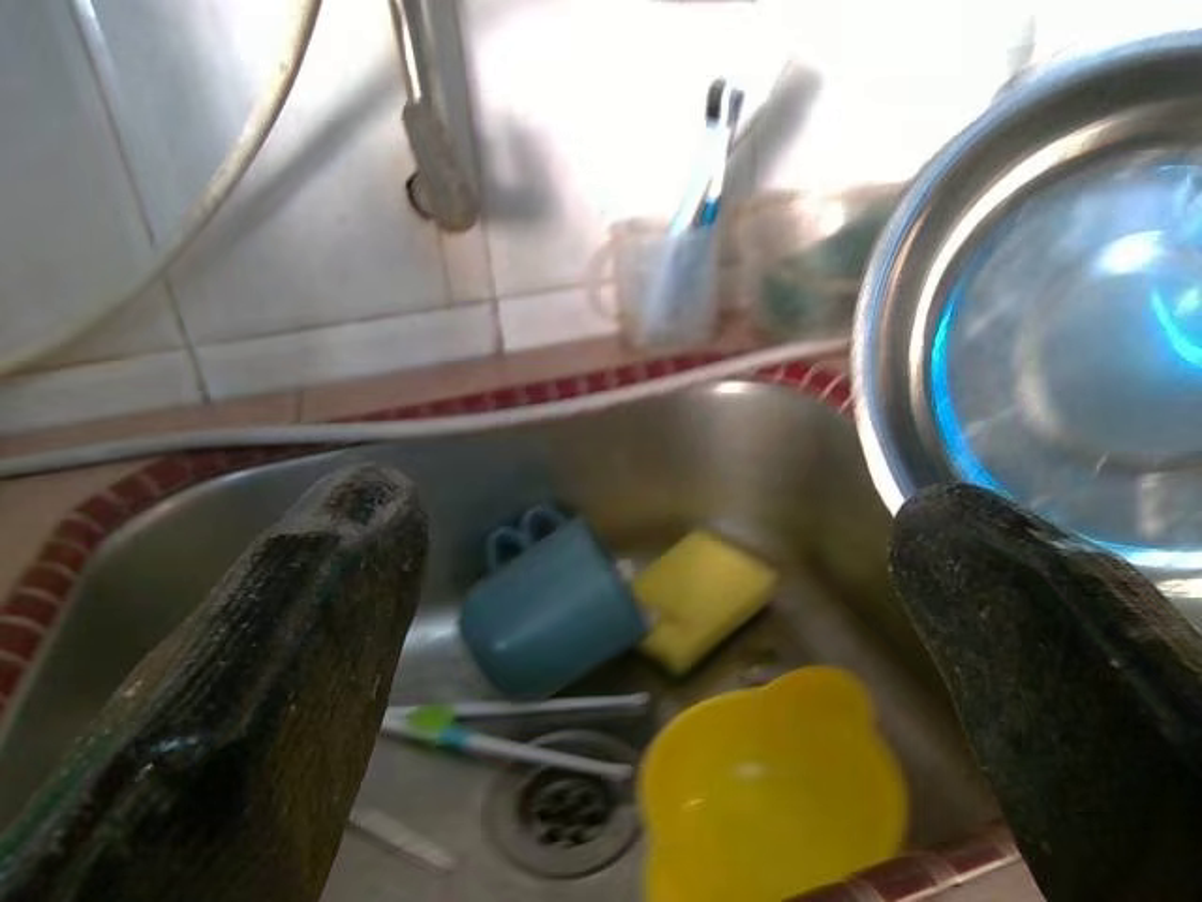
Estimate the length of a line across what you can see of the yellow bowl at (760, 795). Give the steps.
True span: about 11.2 cm
Endpoints: (645, 834), (892, 751)
Span in the image = sqrt((892 - 645)^2 + (834 - 751)^2) = 261 px
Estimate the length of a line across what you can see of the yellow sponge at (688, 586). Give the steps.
True span: about 6.8 cm
Endpoints: (663, 555), (729, 634)
Span in the image = sqrt((729 - 663)^2 + (634 - 555)^2) = 103 px
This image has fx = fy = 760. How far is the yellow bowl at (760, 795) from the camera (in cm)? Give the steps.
Distance = focal length * true span / span in the image = 760 * 11.2 / 261 = 32.6 cm
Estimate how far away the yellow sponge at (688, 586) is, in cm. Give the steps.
Distance = focal length * true span / span in the image = 760 * 6.8 / 103 = 50.2 cm
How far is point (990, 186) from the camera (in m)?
0.193
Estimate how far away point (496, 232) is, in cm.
49.2
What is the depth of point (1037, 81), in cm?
18.1
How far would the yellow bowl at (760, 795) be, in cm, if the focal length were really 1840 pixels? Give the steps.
Distance = focal length * true span / span in the image = 1840 * 11.2 / 261 = 79.0 cm
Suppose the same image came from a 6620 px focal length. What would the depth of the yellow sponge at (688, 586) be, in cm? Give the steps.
Distance = focal length * true span / span in the image = 6620 * 6.8 / 103 = 437.0 cm
